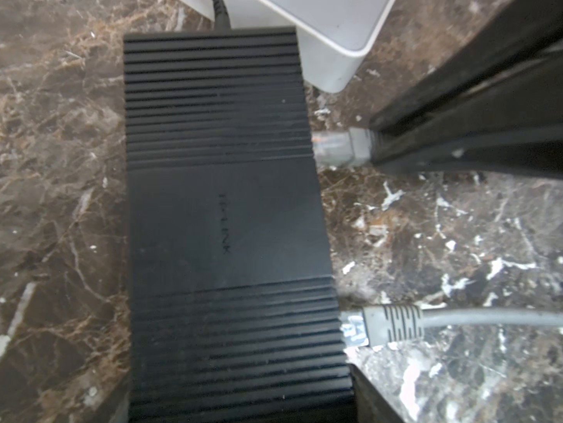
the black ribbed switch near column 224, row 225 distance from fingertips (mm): 54
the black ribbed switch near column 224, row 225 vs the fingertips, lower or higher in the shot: higher
